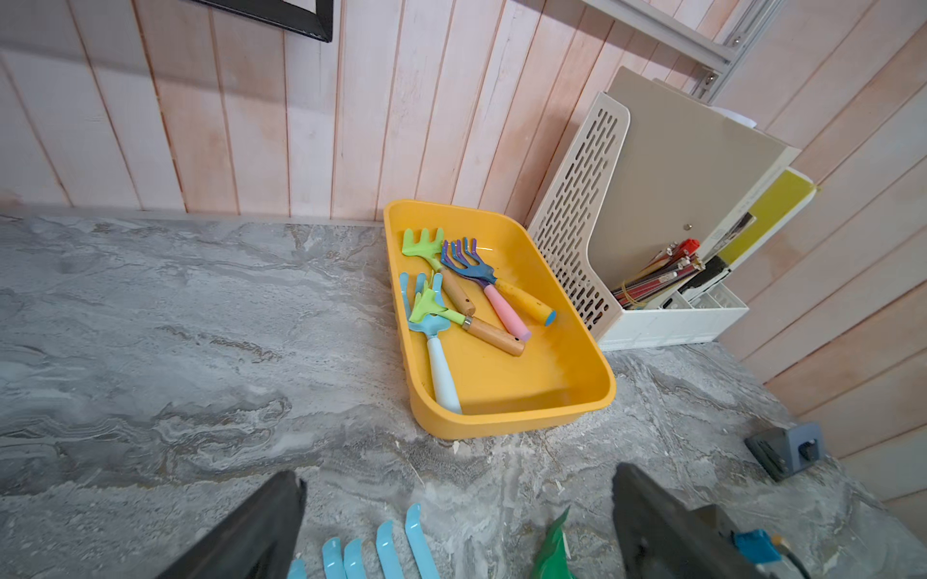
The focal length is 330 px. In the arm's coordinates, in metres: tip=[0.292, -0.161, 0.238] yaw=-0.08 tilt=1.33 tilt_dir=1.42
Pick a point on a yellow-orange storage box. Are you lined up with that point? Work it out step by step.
Yellow-orange storage box: pixel (501, 426)
Where the gripper would land if lowered straight down: below the image
Gap right in the image ≈ 0.097 m
Gap up in the image ≈ 0.119 m
Image right, in the arm's axes = (cos(yaw), sin(yaw)) = (cos(-0.08), sin(-0.08)) = (0.997, -0.080)
Image up, in the arm's axes = (-sin(yaw), cos(yaw)) = (0.080, 0.997)
Move = gap right × image right + gap up × image up = 0.097 × (0.997, -0.080) + 0.119 × (0.080, 0.997) = (0.106, 0.111) m
New position = tip + move = (0.292, -0.161) + (0.106, 0.111) = (0.398, -0.050) m
Distance to move = √(0.106² + 0.111²) = 0.153 m
Lined up (within 0.02 m)? 0.153 ≥ 0.02, so no
